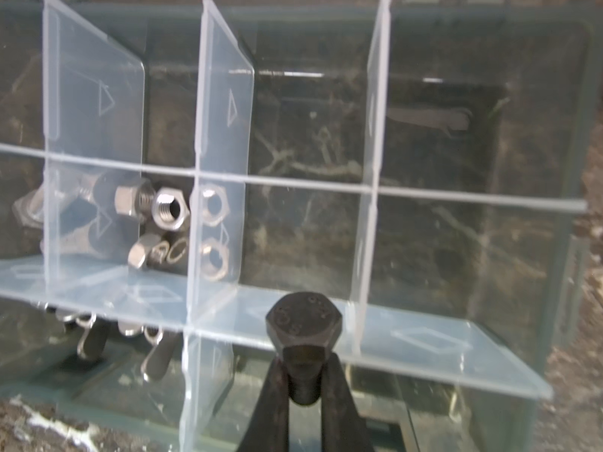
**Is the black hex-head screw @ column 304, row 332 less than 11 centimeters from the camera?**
Yes

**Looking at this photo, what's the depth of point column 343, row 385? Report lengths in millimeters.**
Approximately 76 millimeters

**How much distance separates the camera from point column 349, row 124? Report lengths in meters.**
Approximately 0.15 meters

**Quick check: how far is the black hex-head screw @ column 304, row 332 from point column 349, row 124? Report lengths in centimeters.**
Approximately 11 centimeters

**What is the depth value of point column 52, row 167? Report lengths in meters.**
Approximately 0.12 meters

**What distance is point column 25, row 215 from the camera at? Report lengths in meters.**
Approximately 0.16 meters

